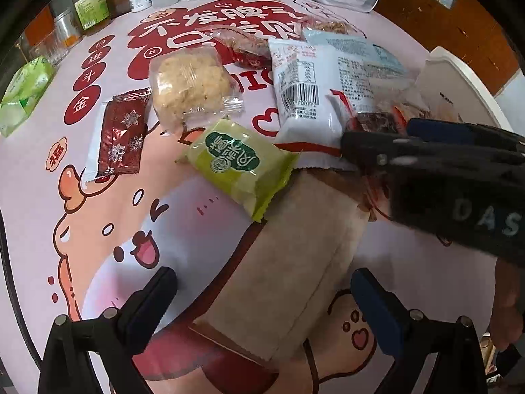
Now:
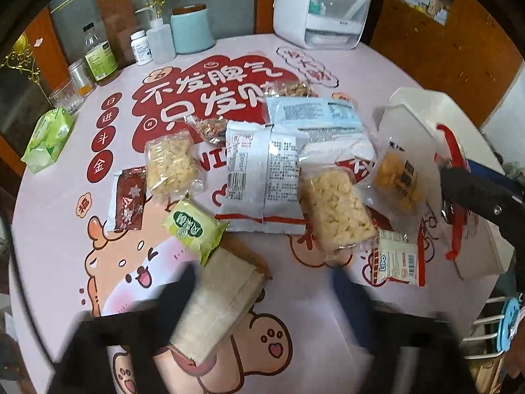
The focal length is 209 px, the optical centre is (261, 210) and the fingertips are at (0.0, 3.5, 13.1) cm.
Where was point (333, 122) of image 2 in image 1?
[383, 63]
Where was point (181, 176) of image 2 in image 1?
[210, 89]
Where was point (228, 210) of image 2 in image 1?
[293, 137]
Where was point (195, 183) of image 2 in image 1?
[229, 101]
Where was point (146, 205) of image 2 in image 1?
[147, 137]
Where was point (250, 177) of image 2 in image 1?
[321, 91]
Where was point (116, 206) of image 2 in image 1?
[101, 142]
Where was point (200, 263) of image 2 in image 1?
[251, 215]
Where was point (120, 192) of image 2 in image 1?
[108, 122]
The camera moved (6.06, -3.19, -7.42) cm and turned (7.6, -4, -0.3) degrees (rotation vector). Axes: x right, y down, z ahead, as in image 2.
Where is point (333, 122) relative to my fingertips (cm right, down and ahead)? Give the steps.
Match in image 1: (383, 63)
Lens distortion: too large to triangulate
Estimated depth ≈ 25.8 cm
Right of the camera ≈ 9.9 cm
Down from the camera ≈ -12.1 cm
From the fingertips = (right, down, depth) - fingertips = (9.9, -12.1, 25.8) - (0.0, 3.5, 13.1) = (9.9, -15.6, 12.7) cm
Between the fingers? no
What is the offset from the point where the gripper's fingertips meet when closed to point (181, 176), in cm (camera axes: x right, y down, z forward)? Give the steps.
Match in image 1: (210, 89)
Lens distortion: too large to triangulate
Estimated depth ≈ 21.4 cm
Right of the camera ≈ -8.7 cm
Down from the camera ≈ -3.7 cm
From the fingertips = (right, down, depth) - fingertips = (-8.7, -3.7, 21.4) - (0.0, 3.5, 13.1) = (-8.7, -7.2, 8.3) cm
Between the fingers? no
